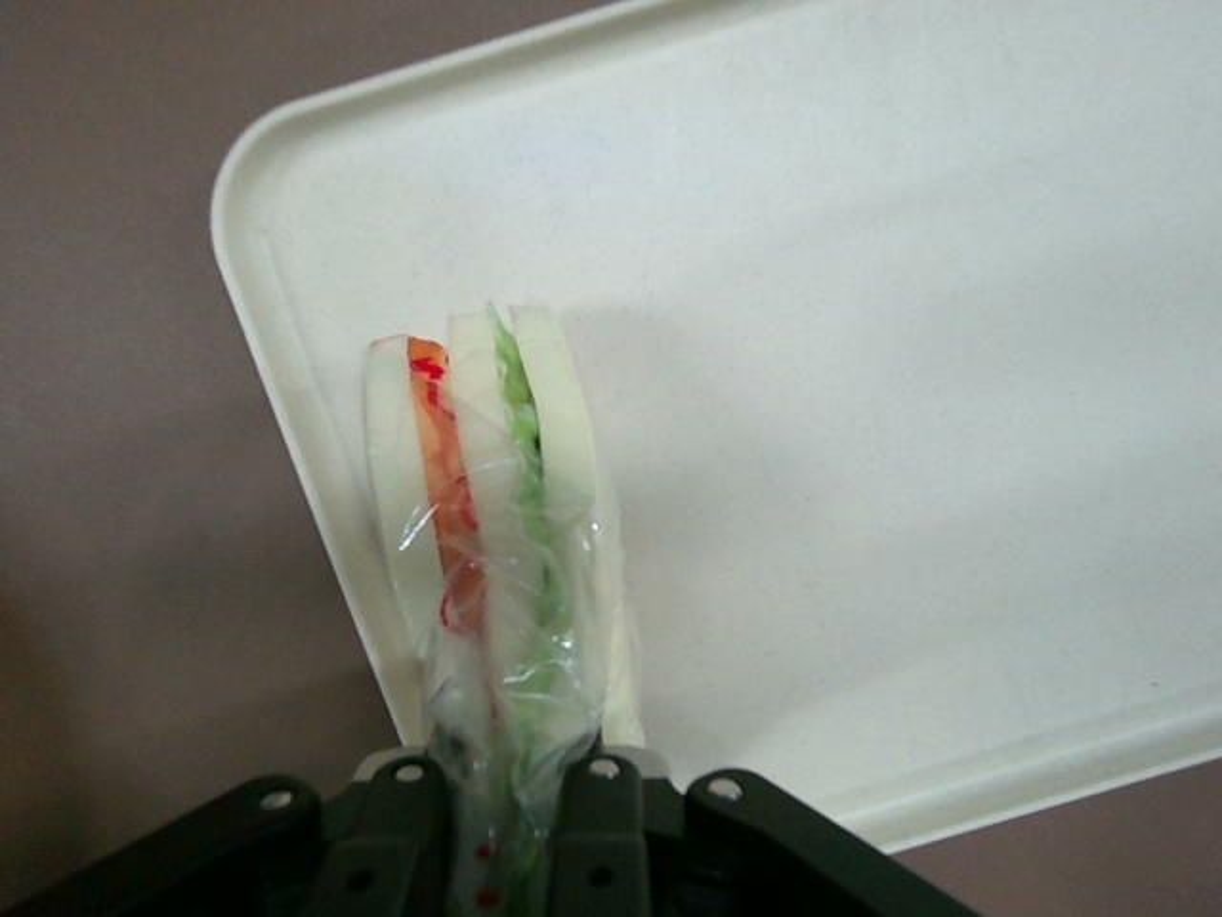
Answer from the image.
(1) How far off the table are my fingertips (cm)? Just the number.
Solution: 7.1
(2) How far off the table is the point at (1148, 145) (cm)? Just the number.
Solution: 0.0
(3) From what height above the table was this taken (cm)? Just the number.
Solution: 22.3
